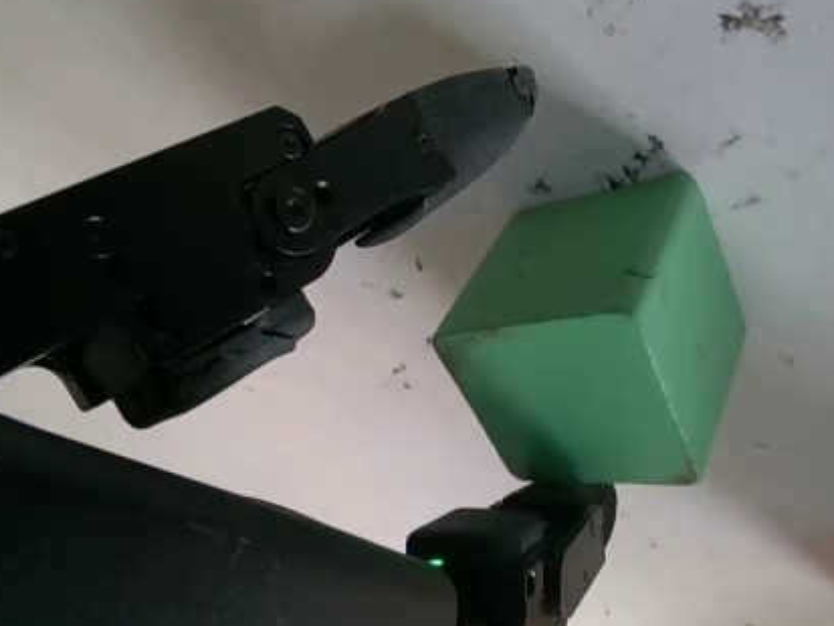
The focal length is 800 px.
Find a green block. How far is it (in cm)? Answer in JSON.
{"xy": [590, 340], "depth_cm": 15.3}
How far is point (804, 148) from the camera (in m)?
0.157
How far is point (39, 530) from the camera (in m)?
0.056
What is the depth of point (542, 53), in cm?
16.9
